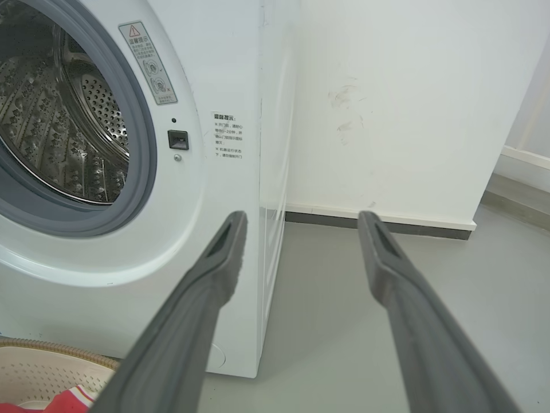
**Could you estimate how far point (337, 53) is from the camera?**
78.2 cm.

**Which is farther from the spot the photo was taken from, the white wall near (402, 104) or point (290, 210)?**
Point (290, 210).

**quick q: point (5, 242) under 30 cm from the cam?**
No.

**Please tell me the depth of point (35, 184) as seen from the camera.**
50.3 cm.

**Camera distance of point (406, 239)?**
98.1 cm.

